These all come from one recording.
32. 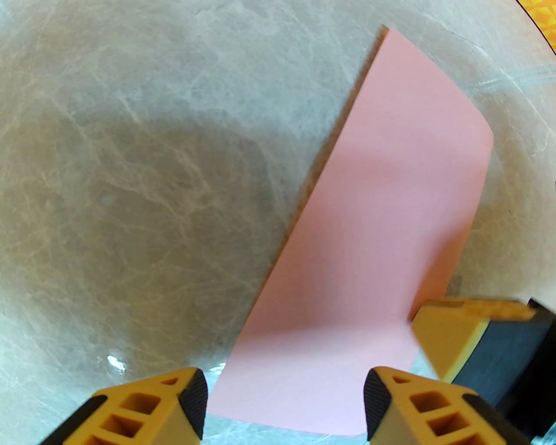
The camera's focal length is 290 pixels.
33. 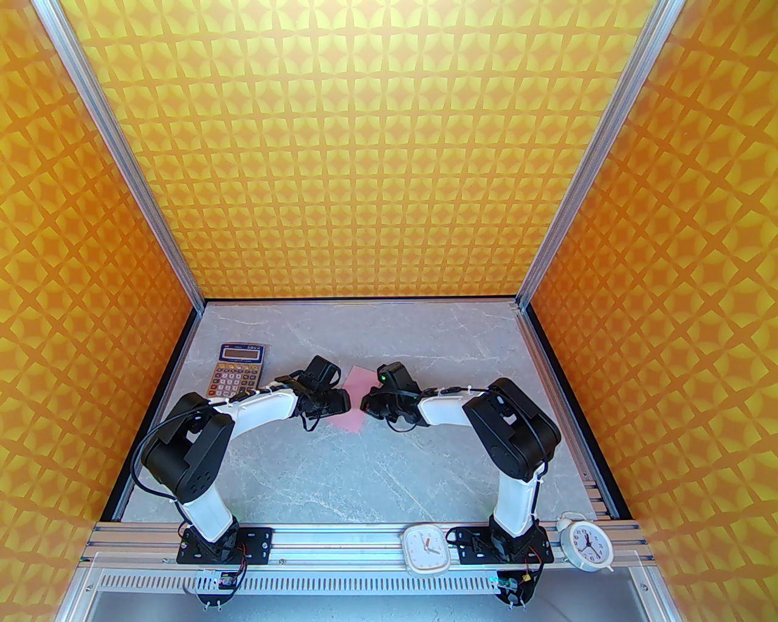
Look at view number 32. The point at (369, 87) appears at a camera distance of 11 cm.
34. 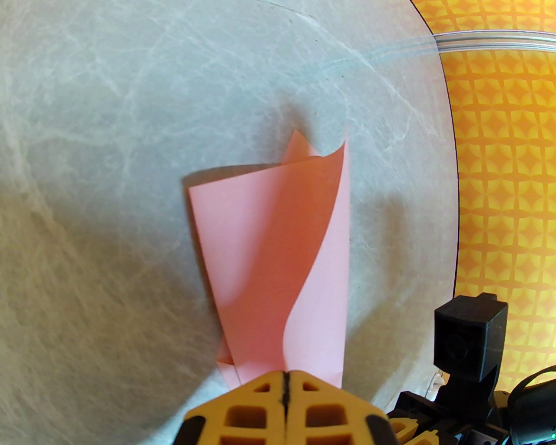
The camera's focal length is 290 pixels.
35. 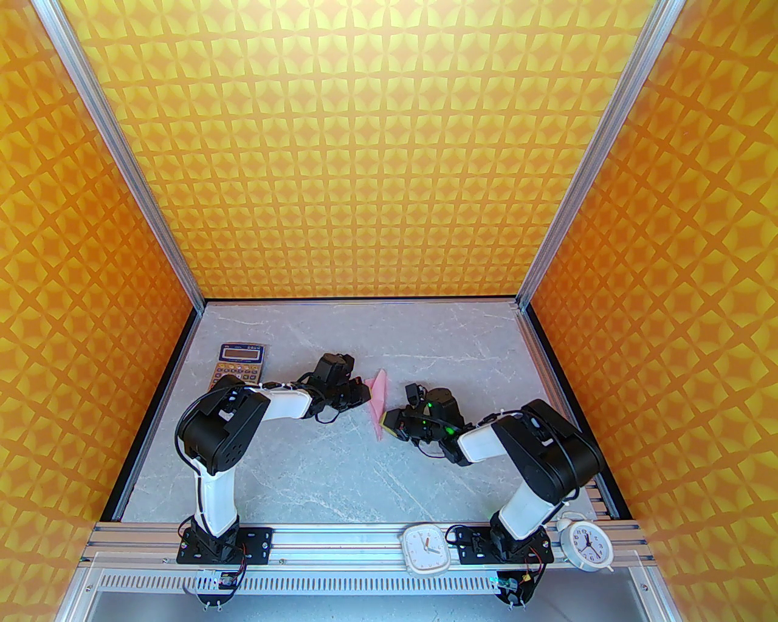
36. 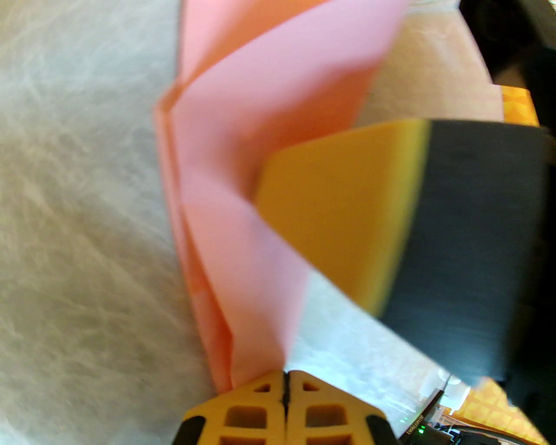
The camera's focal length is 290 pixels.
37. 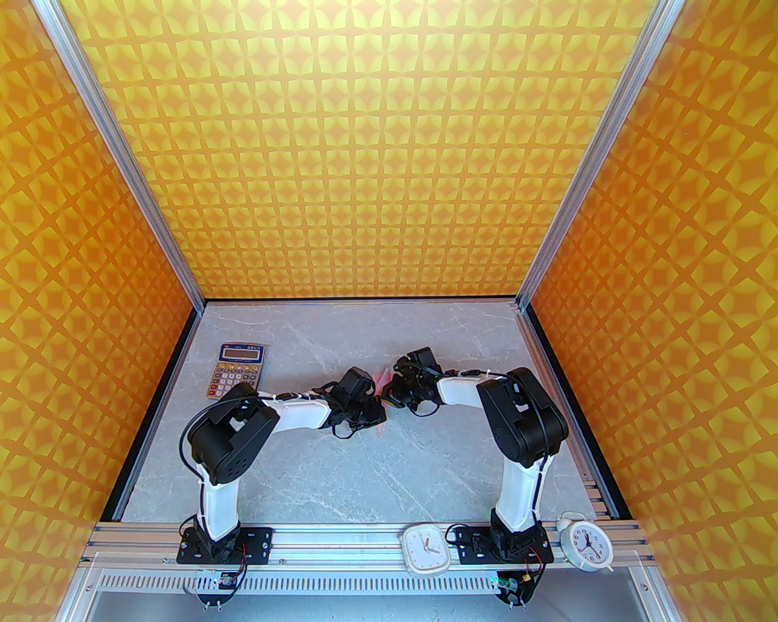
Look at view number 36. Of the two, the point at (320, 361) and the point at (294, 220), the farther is the point at (320, 361).
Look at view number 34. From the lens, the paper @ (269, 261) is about 11 cm away.
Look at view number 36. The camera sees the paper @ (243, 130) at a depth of 7 cm.
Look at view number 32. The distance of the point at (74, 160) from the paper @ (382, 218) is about 12 cm.
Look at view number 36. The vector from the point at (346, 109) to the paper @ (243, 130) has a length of 4 cm.
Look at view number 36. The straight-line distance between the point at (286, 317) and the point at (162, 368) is 4 cm.
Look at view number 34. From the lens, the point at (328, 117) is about 14 cm away.
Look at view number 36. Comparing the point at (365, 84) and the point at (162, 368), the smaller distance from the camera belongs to the point at (162, 368).
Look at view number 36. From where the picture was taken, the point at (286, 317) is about 9 cm away.
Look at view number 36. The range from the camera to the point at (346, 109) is 9 cm.
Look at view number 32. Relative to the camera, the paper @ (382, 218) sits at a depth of 12 cm.
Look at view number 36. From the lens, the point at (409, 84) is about 11 cm away.
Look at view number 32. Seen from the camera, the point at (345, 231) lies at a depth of 11 cm.
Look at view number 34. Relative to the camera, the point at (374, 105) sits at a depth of 18 cm.
